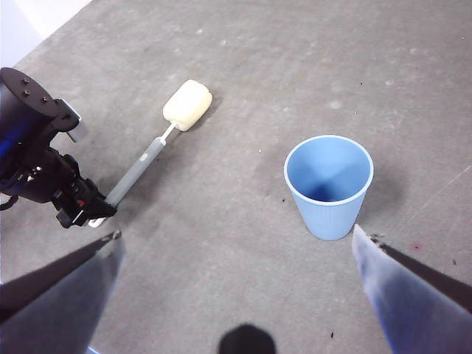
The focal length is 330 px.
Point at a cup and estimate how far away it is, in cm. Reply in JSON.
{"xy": [328, 169], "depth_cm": 36.8}
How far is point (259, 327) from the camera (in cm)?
35.3
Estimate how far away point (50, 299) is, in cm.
8.5
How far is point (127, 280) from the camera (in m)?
0.417
